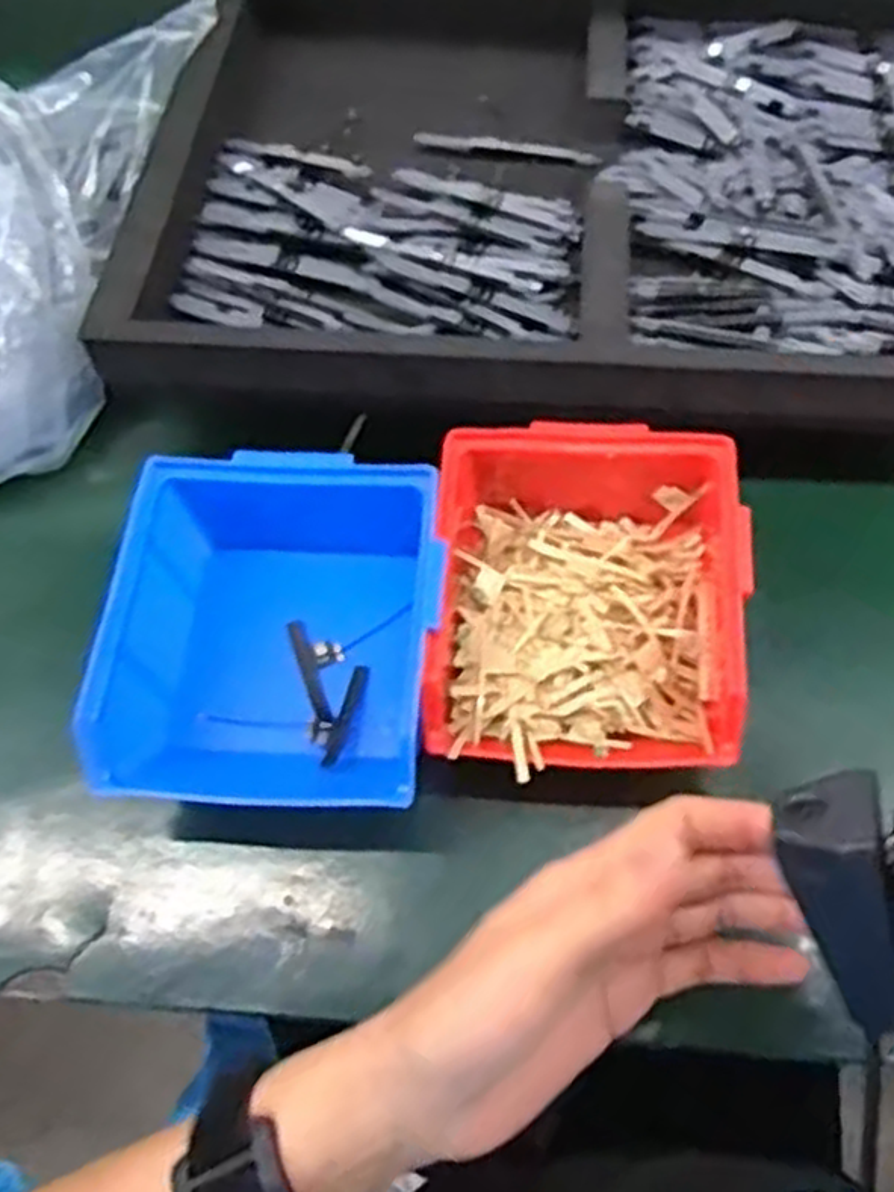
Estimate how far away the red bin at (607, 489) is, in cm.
41.5
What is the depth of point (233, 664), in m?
0.376
